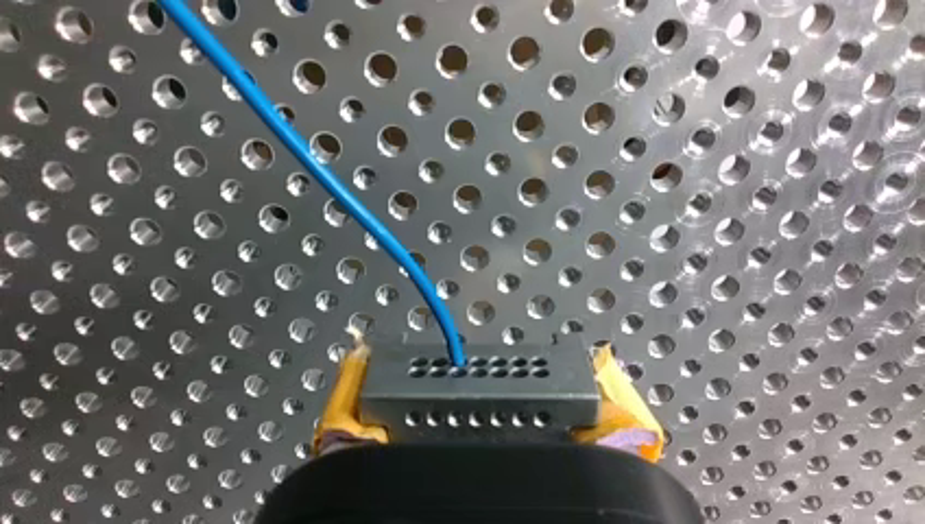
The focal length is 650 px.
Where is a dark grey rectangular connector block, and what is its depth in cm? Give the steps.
Pixel: (522, 396)
Endpoints: (363, 393), (598, 393)
Apparent size = 598 − 363 = 235 px
Actual size ≈ 4.0 cm
Depth = focal length × actual size ÷ apparent size = 650 × 4.0 ÷ 235 = 11.1 cm
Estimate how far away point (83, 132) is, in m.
0.194
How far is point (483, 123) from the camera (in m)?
0.192
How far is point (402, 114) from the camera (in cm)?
19.0
